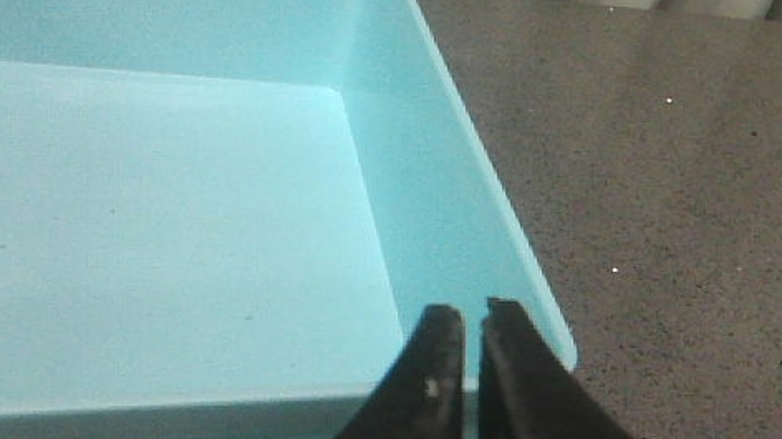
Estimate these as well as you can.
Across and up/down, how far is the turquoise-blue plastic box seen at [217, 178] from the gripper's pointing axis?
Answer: left: 12 centimetres and down: 7 centimetres
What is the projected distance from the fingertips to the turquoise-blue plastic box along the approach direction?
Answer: 28 centimetres
